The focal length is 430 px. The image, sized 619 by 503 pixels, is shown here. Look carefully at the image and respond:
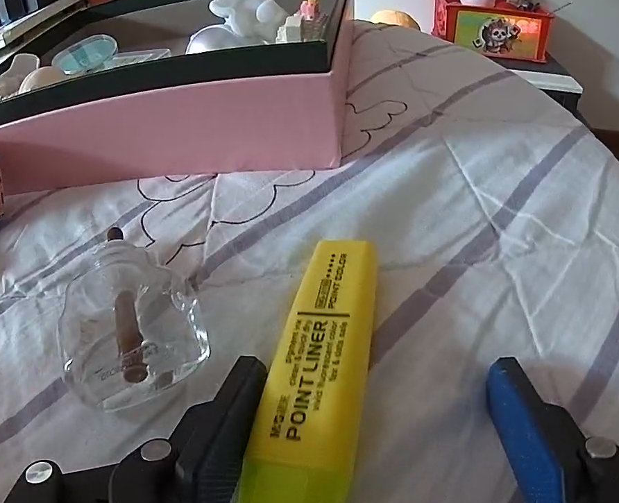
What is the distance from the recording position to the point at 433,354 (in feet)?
0.376

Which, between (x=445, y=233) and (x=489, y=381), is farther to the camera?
(x=445, y=233)

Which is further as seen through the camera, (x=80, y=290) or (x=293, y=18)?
(x=293, y=18)

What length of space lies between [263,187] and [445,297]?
0.091m

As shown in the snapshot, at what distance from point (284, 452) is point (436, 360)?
5.3 cm

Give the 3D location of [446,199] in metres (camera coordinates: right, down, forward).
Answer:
(0.053, -0.021, 0.161)

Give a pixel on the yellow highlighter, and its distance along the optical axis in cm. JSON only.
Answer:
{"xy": [305, 409], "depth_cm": 9.0}

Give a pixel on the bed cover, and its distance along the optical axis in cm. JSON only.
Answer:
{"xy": [521, 235], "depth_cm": 14.3}

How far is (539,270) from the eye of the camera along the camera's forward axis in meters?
0.131

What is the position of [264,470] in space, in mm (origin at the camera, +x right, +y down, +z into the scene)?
(-10, 45, 80)

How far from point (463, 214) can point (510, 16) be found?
114.5cm

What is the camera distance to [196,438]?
7.8cm

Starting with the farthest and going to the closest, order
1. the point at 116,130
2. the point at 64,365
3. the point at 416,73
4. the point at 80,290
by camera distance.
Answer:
the point at 416,73 > the point at 116,130 > the point at 80,290 > the point at 64,365

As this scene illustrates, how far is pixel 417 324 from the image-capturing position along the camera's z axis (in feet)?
0.403

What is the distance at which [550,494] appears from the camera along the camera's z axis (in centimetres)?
5.9

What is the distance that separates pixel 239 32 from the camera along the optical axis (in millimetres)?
206

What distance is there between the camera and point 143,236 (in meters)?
0.169

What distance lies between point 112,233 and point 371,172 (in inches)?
4.33

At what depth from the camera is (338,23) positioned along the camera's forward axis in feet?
0.613

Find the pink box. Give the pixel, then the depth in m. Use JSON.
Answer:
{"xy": [159, 125], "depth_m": 0.179}
